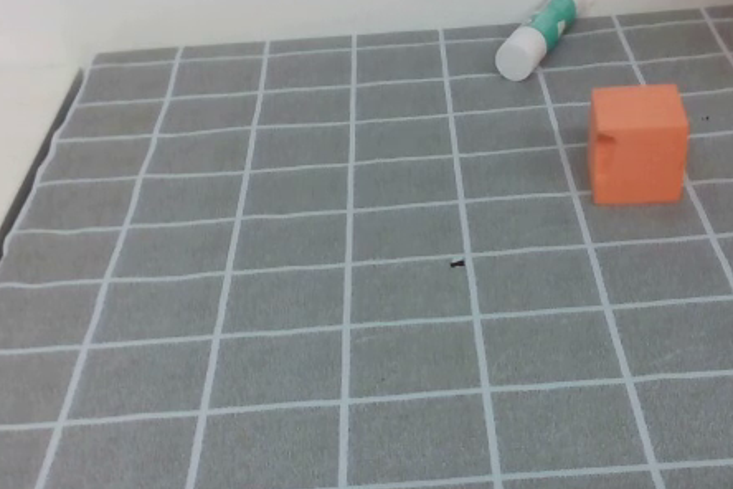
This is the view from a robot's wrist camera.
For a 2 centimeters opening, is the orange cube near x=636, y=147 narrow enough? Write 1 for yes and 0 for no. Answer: 0
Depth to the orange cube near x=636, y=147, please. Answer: 41.5 centimeters.
